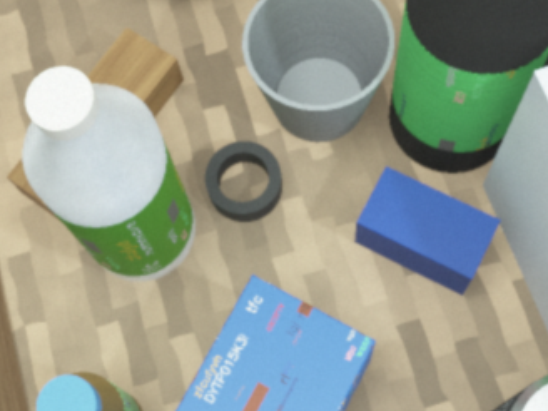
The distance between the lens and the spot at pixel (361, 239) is 61.7 cm.
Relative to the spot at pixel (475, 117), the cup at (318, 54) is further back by 10.8 cm.
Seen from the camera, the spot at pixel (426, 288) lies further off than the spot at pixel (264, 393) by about 9.0 cm.
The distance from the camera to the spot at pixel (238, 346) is 53.9 cm.
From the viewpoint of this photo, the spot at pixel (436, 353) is 61.0 cm away.
